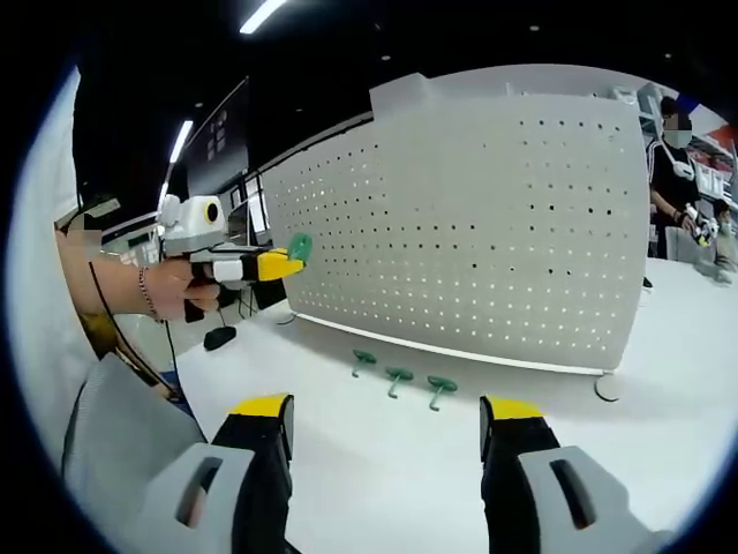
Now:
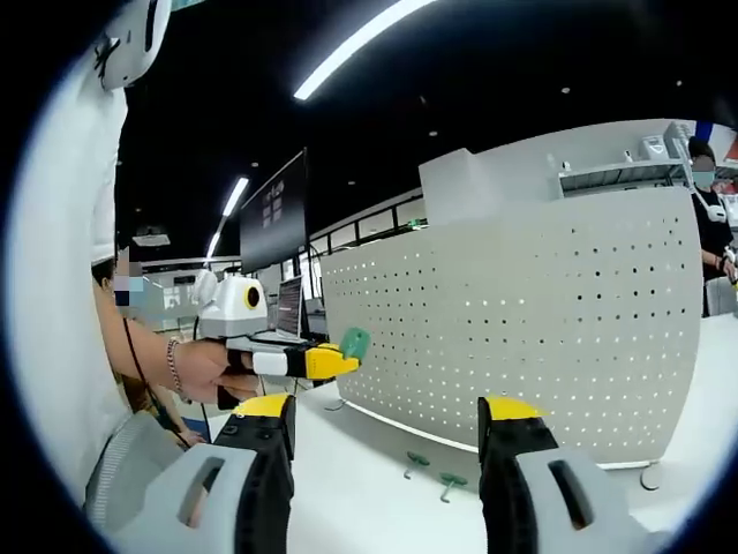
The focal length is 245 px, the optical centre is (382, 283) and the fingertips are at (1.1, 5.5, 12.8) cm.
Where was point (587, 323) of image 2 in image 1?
[536, 231]
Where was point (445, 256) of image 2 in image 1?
[391, 161]
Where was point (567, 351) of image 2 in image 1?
[519, 259]
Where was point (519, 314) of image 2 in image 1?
[467, 219]
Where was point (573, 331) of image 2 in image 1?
[523, 239]
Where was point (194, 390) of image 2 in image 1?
[164, 308]
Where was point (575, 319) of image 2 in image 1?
[524, 225]
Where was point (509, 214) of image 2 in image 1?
[453, 107]
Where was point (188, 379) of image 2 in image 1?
[158, 298]
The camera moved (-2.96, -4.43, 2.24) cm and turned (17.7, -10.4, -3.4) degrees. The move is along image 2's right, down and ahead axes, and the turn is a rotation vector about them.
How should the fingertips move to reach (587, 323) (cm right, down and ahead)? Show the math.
Match in image 1: (536, 231)
Lens distortion: too large to triangulate
Depth: about 20.7 cm
Right of the camera: about 23.9 cm
Down from the camera: about 4.6 cm
From the fingertips = (right, down, depth) - fingertips = (23.9, 4.6, 20.7) - (1.1, 5.5, 12.8) = (22.8, -0.9, 7.9) cm
Between the fingers? no
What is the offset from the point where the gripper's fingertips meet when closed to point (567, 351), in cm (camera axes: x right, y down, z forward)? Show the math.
Match in image 1: (519, 259)
Lens distortion: too large to triangulate
Depth: about 22.6 cm
Right of the camera: about 22.6 cm
Down from the camera: about 8.2 cm
From the fingertips = (right, down, depth) - fingertips = (22.6, 8.2, 22.6) - (1.1, 5.5, 12.8) = (21.5, 2.7, 9.8) cm
Between the fingers? no
